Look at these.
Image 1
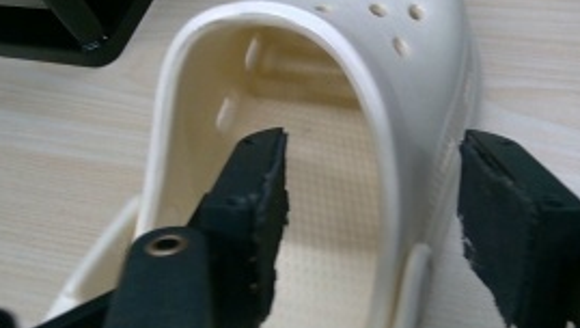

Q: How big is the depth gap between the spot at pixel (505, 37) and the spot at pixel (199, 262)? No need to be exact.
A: It's 6 inches deeper.
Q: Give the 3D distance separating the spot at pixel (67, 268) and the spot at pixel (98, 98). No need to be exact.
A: About 4 inches apart.
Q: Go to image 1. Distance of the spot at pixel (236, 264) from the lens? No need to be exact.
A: I'd say 3 inches.
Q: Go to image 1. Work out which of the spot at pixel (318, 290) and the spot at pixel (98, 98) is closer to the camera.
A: The nearer one is the spot at pixel (318, 290).
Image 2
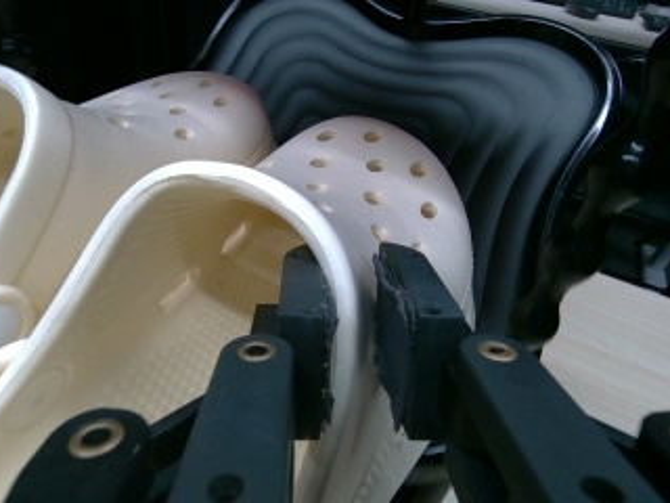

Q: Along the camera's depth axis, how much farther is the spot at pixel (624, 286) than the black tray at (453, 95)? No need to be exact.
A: The spot at pixel (624, 286) is 7 inches farther back.
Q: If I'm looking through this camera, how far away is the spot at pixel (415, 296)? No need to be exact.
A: About 3 inches.
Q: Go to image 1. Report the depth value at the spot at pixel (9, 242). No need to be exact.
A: It's roughly 9 inches from the lens.
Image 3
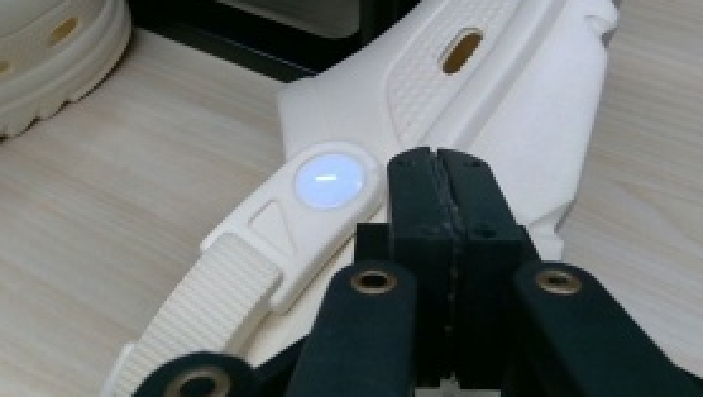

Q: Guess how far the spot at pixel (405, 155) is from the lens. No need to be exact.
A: About 4 inches from the camera.
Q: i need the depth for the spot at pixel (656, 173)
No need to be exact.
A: Depth: 10 inches.
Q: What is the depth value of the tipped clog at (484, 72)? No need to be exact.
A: It's roughly 5 inches from the lens.
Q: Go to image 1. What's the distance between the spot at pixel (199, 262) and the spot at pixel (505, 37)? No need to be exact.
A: Around 8 inches, point to point.
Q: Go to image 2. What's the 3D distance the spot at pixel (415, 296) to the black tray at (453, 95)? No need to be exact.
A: They're about 10 inches apart.
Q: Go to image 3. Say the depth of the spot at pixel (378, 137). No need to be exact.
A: The spot at pixel (378, 137) sits about 5 inches away.
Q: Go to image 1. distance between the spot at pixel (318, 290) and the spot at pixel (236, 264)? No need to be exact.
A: I get 5 inches.
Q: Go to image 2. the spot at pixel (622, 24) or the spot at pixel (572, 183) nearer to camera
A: That would be the spot at pixel (572, 183).
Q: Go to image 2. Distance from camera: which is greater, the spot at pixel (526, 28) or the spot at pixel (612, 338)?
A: That would be the spot at pixel (612, 338).
